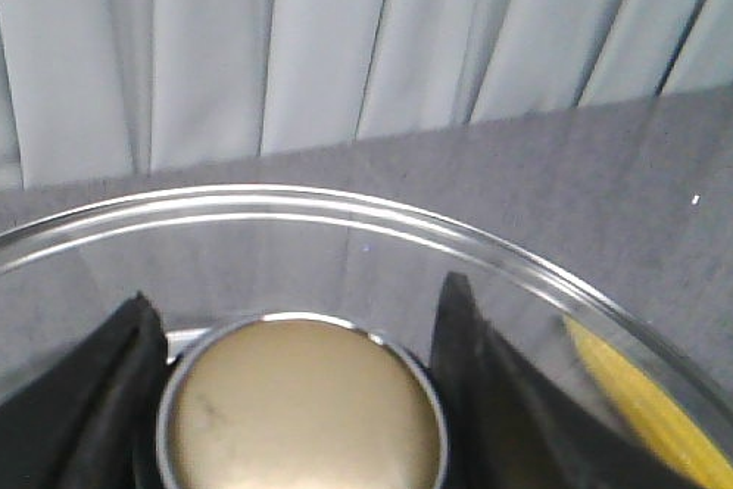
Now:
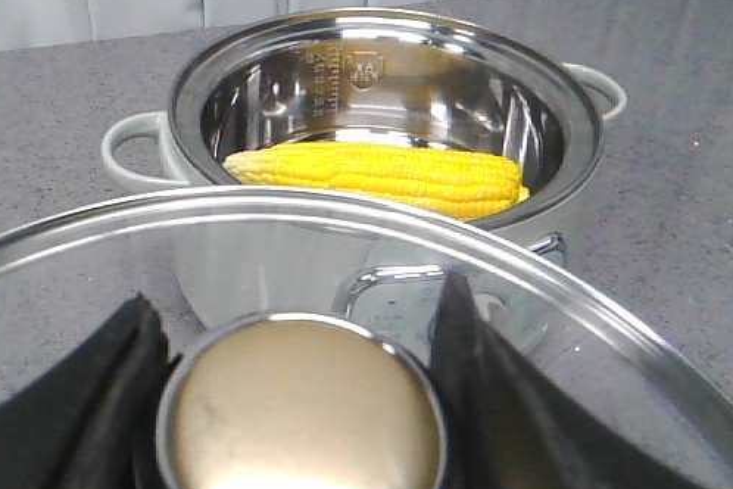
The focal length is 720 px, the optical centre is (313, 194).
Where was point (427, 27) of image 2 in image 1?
hidden
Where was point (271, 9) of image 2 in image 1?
[124, 160]
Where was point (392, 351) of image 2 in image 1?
moved
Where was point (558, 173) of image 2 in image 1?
out of view
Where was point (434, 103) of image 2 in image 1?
hidden
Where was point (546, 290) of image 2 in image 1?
moved
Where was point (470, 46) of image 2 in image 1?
hidden
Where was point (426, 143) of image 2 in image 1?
out of view
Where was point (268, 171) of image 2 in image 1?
out of view
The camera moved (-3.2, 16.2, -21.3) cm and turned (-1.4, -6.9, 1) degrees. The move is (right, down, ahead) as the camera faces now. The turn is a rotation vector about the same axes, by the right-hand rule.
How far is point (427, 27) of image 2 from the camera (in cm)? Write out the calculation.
Same point in image 1: hidden, so can't triangulate
Estimated depth ≈ 48.3 cm
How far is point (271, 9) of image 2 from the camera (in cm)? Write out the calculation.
Same point in image 1: (124, 160)
Lens distortion: small
With the camera's turn undone = (124, 160) rotated by (1.4, 6.9, -1) degrees = (213, 146)
Parallax in y = 146 - 9 = 137 px
Pixels from centre = 146 - 194 = -48 px
Depth = (focal length × move down - pixels from centre × move ahead) / parallax = (720 × 16.2 - (-48) × (-21.3)) / 137 = (11664 - 1022.4) / 137 = 10641.6 / 137 = 77.7 cm
